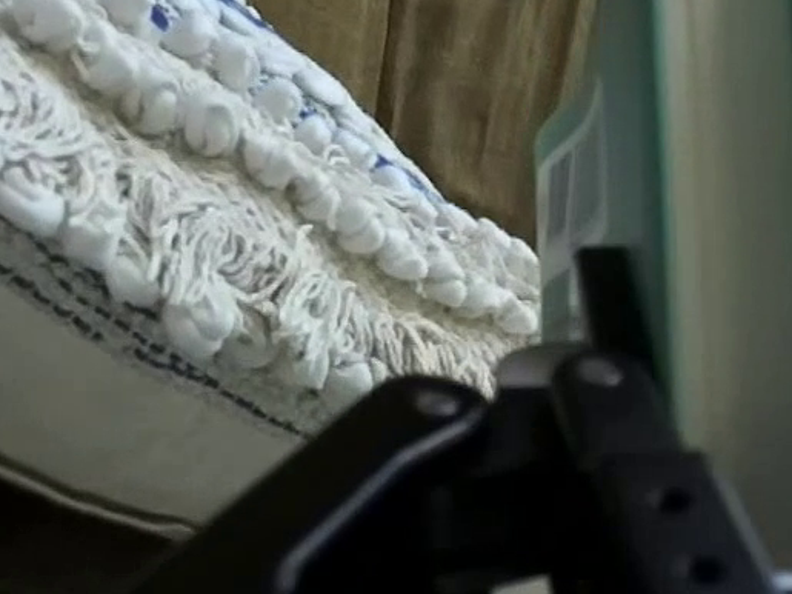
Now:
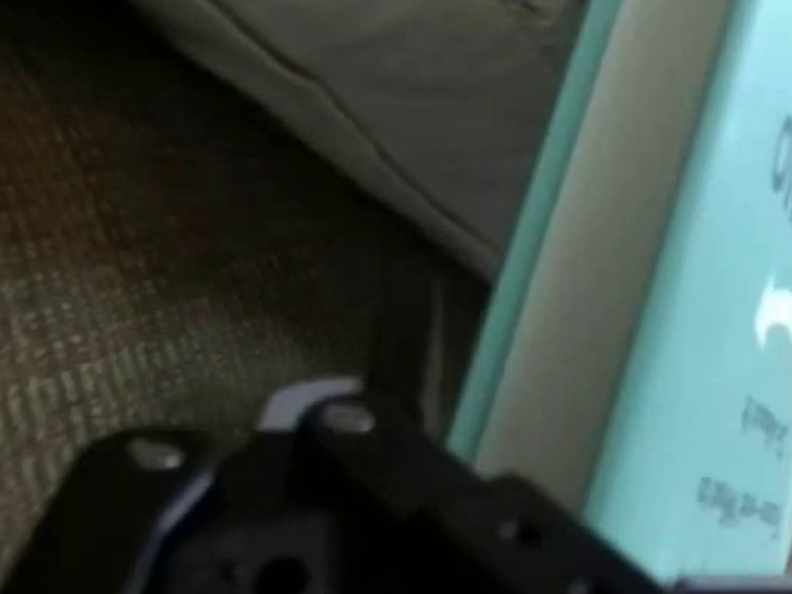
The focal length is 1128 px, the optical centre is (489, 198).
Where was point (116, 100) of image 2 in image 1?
[26, 573]
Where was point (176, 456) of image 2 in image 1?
on the gripper
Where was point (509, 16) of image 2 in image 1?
hidden
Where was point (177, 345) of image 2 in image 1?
out of view
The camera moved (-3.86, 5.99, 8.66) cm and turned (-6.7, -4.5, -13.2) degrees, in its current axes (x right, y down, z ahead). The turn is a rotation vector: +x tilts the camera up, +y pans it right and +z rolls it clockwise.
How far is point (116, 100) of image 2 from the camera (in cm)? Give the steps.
Match in image 1: (26, 573)
Lens distortion: small
Without the rotation = (26, 573) rotated by (6.7, 4.5, 13.2) degrees = (82, 326)
Parallax in y = 326 − 100 = 226 px
Pixels from centre = 326 − 198 = 128 px
Depth = (focal length × move down − pixels from centre × move ahead) / parallax = (1128 × 5.99 − 128 × 8.66) / 226 = (6756.72 − 1108.48) / 226 = 5648.24 / 226 = 25.0 cm
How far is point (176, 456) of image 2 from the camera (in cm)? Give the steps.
Match in image 1: it moves with the camera, so can't triangulate
Depth by eye ≈ 11.0 cm
